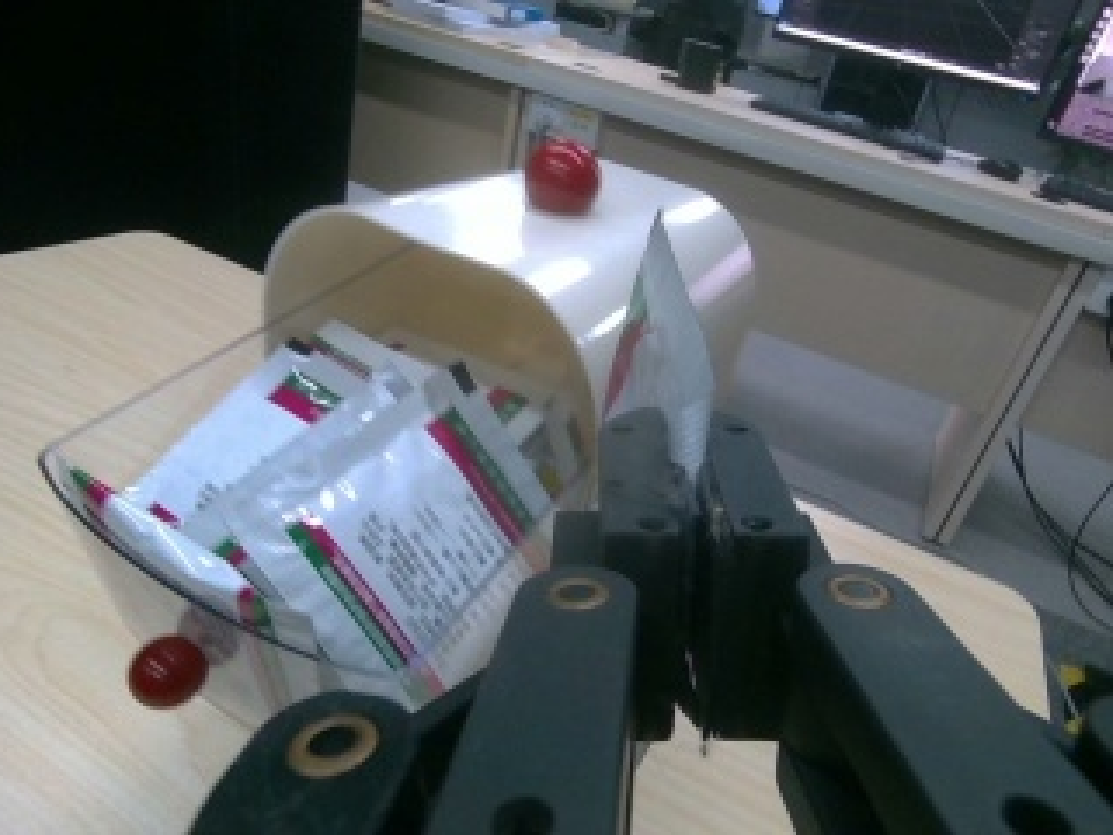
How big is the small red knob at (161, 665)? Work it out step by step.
Actual size ~ 1.5 cm
Endpoints: (144, 648), (191, 695)
Apparent size = sqrt((191 - 144)**2 + (695 - 648)**2) = 66 px
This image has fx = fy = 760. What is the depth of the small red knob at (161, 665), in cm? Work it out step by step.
Distance from the camera = focal length * actual size / apparent size = 760 * 1.5 / 66 = 17.3 cm
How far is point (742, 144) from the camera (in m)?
1.459
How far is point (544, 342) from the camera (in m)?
0.301
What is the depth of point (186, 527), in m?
0.176
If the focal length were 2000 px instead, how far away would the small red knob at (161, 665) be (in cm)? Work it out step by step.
Distance from the camera = focal length * actual size / apparent size = 2000 * 1.5 / 66 = 45.5 cm
